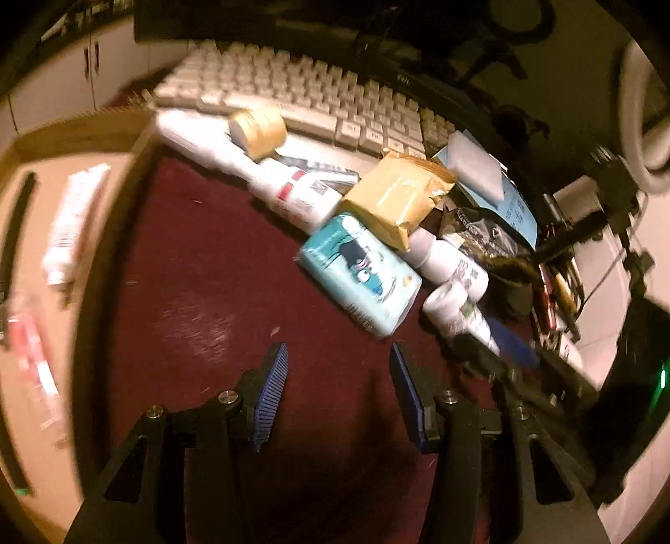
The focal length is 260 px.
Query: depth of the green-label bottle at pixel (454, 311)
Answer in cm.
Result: 16 cm
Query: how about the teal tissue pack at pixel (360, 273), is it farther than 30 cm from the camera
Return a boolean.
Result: False
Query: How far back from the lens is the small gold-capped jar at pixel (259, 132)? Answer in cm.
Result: 15 cm
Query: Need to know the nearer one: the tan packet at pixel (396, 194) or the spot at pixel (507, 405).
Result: The spot at pixel (507, 405)
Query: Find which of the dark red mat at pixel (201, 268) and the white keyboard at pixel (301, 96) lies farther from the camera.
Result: The white keyboard
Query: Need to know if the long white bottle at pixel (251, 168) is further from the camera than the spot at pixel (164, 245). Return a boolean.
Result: True
